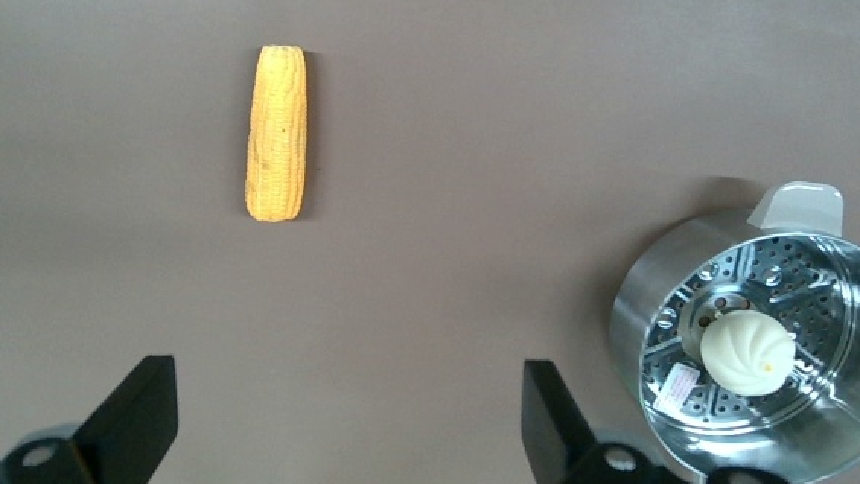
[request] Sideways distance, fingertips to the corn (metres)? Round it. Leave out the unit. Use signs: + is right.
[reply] -0.08
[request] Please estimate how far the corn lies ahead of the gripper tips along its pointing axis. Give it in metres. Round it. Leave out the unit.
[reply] 0.34
